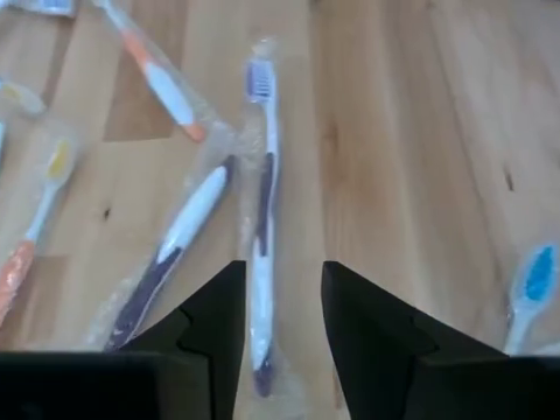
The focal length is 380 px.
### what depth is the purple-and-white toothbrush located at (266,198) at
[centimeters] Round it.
Roughly 20 centimeters from the viewpoint.

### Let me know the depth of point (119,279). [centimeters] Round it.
I'd say 19 centimeters.

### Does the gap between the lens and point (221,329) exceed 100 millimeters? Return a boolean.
false

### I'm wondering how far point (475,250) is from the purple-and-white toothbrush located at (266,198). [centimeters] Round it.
I'd say 10 centimeters.

